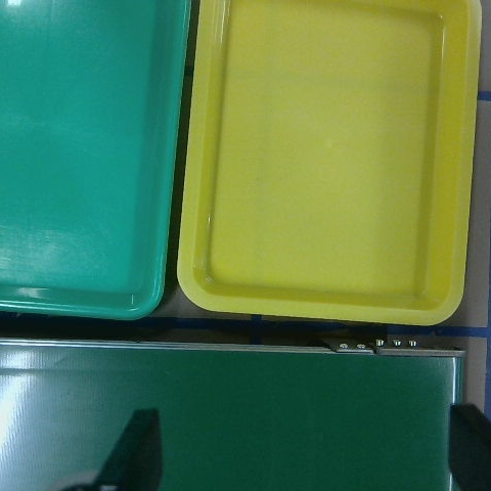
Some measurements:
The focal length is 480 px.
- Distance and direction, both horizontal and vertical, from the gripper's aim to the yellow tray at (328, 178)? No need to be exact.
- That's 2 in to the right and 3 in up.
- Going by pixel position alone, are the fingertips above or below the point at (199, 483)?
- In the camera image, the fingertips are above the point at (199, 483).
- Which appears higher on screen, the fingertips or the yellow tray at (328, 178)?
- In the image, the yellow tray at (328, 178) appears higher than the fingertips.
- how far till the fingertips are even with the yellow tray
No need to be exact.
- Close to 12 in.
